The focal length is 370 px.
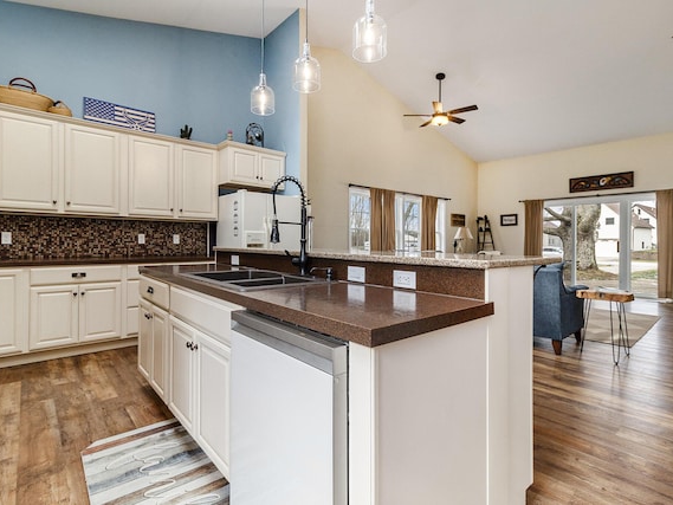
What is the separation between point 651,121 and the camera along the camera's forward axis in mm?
6596

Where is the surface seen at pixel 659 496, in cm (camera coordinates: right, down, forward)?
(137, 103, 161)

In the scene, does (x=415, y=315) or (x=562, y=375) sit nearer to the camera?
(x=415, y=315)

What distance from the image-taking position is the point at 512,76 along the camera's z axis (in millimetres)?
5890

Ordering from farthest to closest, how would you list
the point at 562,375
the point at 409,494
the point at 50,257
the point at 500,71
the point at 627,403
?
the point at 500,71, the point at 50,257, the point at 562,375, the point at 627,403, the point at 409,494

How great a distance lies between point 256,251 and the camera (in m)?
2.61

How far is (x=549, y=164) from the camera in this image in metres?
8.20

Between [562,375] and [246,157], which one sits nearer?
[562,375]

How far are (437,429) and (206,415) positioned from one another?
106 cm

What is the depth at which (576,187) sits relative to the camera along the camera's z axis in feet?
25.6

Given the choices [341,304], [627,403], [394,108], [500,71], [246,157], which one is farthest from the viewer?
[394,108]

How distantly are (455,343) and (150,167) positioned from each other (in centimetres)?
381

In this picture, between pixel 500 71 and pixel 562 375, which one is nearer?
pixel 562 375

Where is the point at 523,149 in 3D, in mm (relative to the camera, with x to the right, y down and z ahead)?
(4100, -2266, 8260)

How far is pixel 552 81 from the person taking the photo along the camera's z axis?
587cm

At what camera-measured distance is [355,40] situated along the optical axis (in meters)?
2.17

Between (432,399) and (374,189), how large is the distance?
228 inches

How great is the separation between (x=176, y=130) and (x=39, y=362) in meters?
2.83

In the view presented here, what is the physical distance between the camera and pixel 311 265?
2.07 meters

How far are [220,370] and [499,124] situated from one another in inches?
298

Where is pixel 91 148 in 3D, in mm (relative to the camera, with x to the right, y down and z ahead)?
(-2386, -1012, 3500)

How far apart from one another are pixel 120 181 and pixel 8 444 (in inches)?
101

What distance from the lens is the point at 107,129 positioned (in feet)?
11.8
